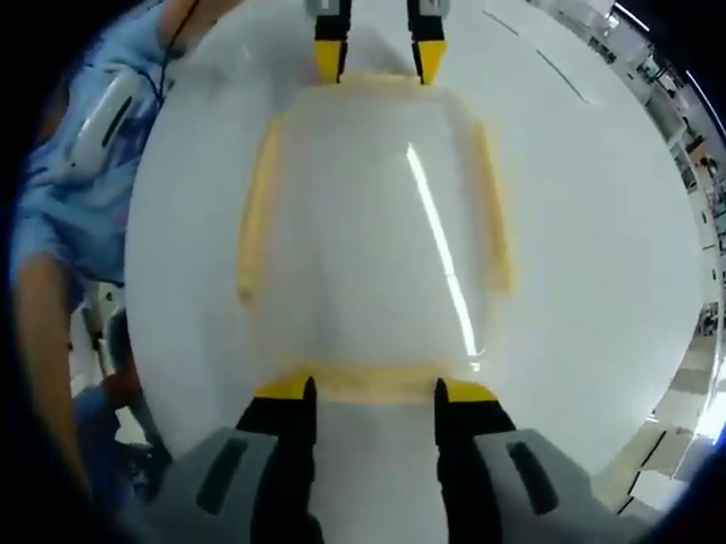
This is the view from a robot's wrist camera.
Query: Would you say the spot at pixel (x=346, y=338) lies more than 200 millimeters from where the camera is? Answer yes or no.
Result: No
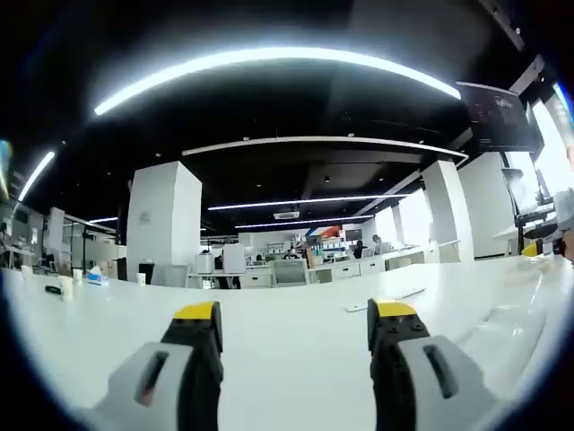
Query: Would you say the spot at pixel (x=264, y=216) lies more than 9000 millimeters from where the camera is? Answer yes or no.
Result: No
